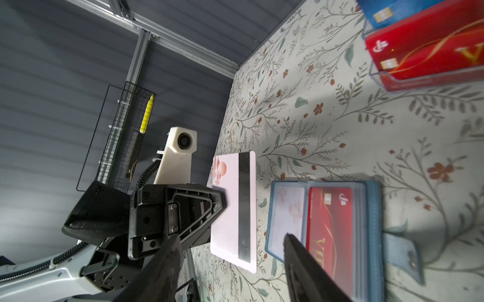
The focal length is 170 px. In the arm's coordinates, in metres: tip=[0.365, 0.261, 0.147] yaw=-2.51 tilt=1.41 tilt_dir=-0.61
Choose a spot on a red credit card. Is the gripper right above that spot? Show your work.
Red credit card: at (330, 222)
Where the gripper would land: (371, 263)
Error right in the picture ≈ -0.020 m
Error up in the picture ≈ 0.036 m
Picture right, in the arm's axes = (cos(yaw), sin(yaw)) = (cos(-2.51), sin(-2.51)) = (-0.807, -0.590)
Picture up, in the arm's axes = (-sin(yaw), cos(yaw)) = (0.590, -0.807)
Move = error right × picture right + error up × picture up = -0.020 × (-0.807, -0.590) + 0.036 × (0.590, -0.807) = (0.037, -0.017) m
Target = tip + move = (0.365, 0.261) + (0.037, -0.017) = (0.402, 0.244) m
Distance to move = √(0.037² + (-0.017)²) = 0.041 m
Lined up (within 0.02 m)? 0.041 ≥ 0.02, so no
